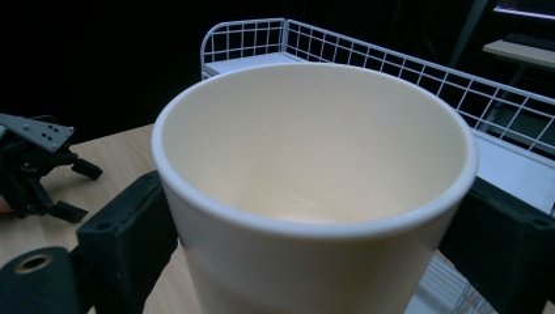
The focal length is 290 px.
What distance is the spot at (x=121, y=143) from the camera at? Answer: The camera is 565 mm from the spot at (x=121, y=143).
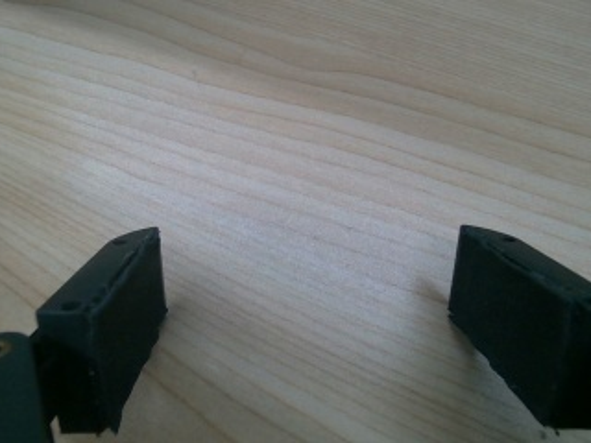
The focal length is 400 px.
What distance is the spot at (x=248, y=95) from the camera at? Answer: The camera is 141 mm from the spot at (x=248, y=95).
